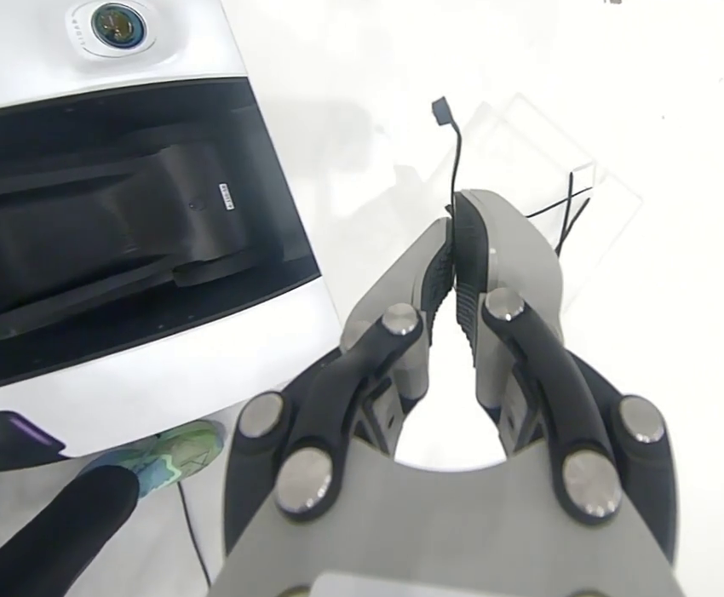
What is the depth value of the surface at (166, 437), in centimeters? 101.3
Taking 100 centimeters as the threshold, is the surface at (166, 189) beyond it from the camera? nope
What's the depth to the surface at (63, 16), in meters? 0.448
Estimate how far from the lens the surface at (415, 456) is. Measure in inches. 10.7
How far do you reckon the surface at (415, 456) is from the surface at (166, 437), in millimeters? 871
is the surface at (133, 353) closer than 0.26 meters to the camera nope
